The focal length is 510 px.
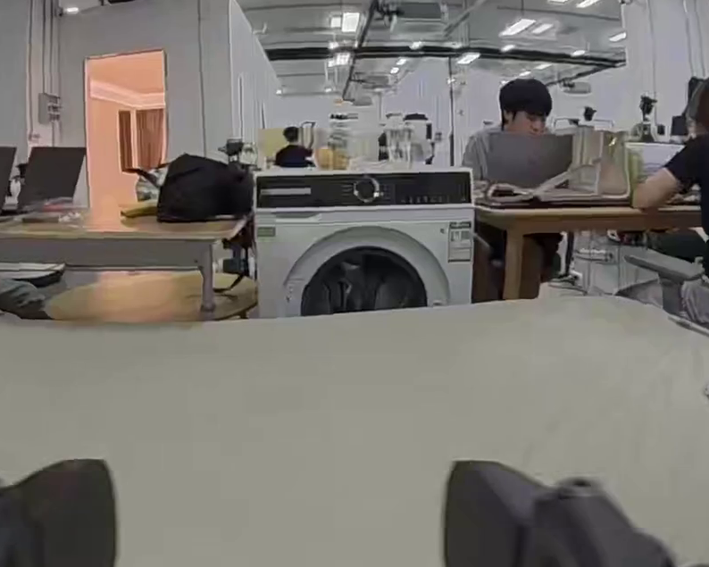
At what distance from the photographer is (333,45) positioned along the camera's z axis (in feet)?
23.764

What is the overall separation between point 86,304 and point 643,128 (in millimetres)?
5142

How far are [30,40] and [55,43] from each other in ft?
1.596

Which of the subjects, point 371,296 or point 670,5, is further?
point 670,5

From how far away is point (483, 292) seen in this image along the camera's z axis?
145.4 cm

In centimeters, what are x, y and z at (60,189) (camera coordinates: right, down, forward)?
(-95.1, -29.8, 143.9)

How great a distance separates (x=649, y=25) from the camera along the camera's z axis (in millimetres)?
5045

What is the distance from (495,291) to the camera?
1.461 metres

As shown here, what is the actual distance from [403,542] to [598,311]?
0.788 meters

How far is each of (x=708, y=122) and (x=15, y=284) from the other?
7.571ft

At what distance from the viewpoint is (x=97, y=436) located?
20.17 inches

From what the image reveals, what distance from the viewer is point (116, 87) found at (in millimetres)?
5683

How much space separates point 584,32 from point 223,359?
8292 millimetres

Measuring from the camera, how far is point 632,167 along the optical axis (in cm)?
133.8

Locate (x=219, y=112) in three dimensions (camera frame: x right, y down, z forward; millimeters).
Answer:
(-1615, -2083, 5762)

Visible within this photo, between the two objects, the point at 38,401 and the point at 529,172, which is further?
the point at 529,172

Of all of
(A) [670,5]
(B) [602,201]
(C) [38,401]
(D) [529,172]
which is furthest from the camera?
(A) [670,5]

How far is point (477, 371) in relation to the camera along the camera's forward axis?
0.722 m

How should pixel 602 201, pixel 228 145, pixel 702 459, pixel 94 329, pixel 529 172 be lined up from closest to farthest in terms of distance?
pixel 702 459 < pixel 94 329 < pixel 602 201 < pixel 529 172 < pixel 228 145

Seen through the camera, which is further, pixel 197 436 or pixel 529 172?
pixel 529 172

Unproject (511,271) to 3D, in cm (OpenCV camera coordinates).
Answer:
(44.6, -2.8, 140.9)

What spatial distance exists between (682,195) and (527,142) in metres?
0.552

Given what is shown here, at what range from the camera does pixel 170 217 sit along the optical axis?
3.919 feet
